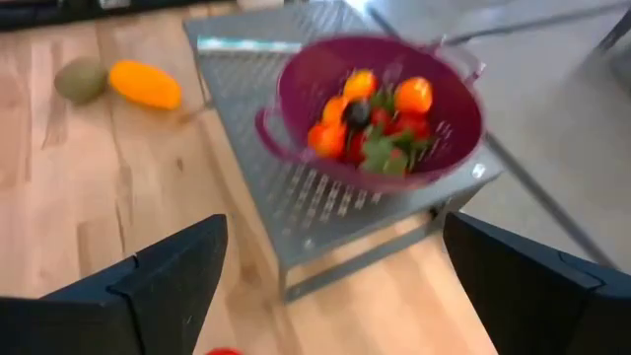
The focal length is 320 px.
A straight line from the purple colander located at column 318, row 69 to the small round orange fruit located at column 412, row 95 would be 8.1 centimetres long.
